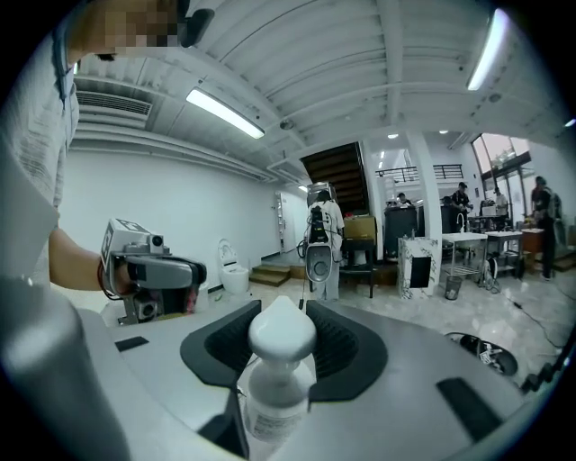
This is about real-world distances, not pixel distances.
Pixel (362, 281) lies at a distance from pixel (191, 195) of about 3.46m.
Pixel (279, 233) lies at a distance from pixel (369, 294) of about 3.19m.
Pixel (223, 171) lies at a distance from pixel (395, 306) of about 3.90m.
Looking through the camera, pixel (362, 281) is about 2.19m away.
